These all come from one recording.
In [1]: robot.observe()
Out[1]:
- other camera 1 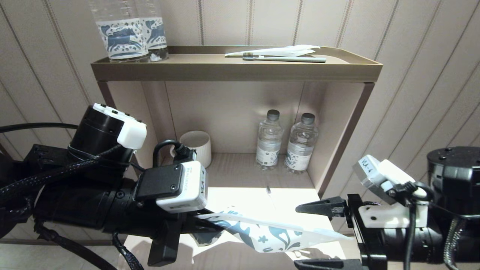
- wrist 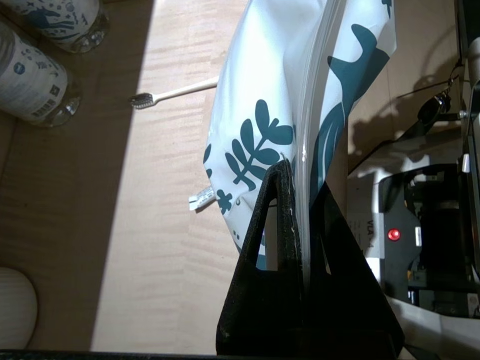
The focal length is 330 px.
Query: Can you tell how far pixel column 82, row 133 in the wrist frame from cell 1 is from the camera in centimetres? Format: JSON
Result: {"value_cm": 34.6}
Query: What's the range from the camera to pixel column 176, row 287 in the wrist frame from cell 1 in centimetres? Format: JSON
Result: {"value_cm": 27.4}
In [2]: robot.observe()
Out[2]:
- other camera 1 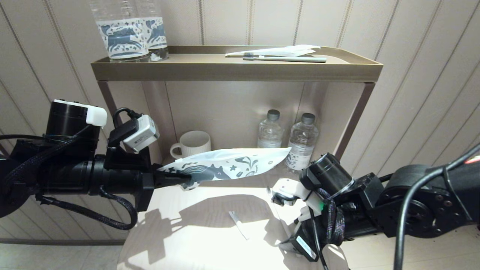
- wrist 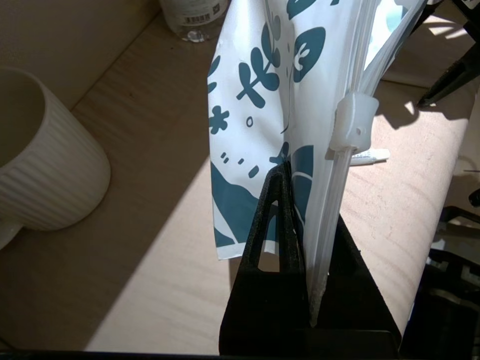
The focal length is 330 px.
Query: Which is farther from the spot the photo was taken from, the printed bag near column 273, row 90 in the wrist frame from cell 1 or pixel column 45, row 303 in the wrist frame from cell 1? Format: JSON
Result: {"value": "pixel column 45, row 303 in the wrist frame from cell 1"}
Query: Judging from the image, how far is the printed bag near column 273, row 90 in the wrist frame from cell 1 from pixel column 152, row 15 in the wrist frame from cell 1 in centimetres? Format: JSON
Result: {"value_cm": 29.4}
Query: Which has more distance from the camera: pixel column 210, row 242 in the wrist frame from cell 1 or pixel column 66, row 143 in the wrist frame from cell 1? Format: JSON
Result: {"value": "pixel column 66, row 143 in the wrist frame from cell 1"}
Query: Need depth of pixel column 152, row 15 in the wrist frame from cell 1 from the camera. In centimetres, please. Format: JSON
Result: {"value_cm": 36.2}
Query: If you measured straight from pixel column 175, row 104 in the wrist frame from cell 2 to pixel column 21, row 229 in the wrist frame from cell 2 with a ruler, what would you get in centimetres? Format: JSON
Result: {"value_cm": 16.5}
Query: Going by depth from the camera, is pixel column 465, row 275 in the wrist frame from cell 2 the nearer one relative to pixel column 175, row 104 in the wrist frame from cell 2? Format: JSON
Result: {"value": false}
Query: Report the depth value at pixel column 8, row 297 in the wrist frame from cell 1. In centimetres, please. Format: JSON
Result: {"value_cm": 28.3}
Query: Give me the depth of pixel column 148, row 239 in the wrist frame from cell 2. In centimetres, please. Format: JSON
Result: {"value_cm": 26.2}
